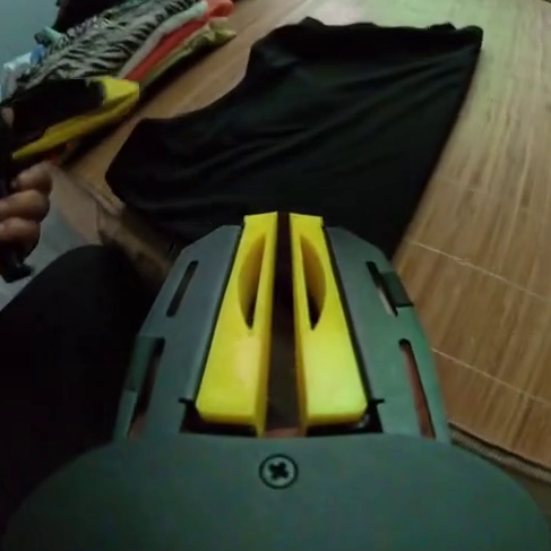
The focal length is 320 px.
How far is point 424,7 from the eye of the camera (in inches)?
14.78

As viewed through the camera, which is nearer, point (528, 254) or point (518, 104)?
point (528, 254)

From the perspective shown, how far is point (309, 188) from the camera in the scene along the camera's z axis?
0.26 m

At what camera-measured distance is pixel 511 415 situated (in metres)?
0.16

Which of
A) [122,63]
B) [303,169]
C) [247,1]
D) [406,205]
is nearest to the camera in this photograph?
[406,205]

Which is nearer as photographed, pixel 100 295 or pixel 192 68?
pixel 100 295

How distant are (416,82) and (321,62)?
12.5 centimetres

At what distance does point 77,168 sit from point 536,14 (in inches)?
32.69

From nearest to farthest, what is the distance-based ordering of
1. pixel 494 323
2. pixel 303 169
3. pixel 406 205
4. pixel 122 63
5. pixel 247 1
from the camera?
pixel 494 323, pixel 406 205, pixel 303 169, pixel 122 63, pixel 247 1

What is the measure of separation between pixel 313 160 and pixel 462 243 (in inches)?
5.88

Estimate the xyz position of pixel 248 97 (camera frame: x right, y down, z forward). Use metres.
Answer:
(-0.034, -0.210, 0.337)

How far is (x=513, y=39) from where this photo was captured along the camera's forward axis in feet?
0.96

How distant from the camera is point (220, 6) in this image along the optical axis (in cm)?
43.9

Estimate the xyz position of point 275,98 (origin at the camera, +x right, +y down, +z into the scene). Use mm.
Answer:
(-1, -201, 325)

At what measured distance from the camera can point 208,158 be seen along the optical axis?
0.31 meters

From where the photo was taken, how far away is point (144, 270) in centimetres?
32.4

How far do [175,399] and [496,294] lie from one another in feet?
0.70

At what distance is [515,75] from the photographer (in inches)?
10.39

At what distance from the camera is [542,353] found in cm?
16.3

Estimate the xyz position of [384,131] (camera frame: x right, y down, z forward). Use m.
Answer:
(0.104, -0.135, 0.268)

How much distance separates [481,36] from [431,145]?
230 mm

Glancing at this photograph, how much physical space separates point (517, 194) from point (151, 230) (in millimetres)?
345
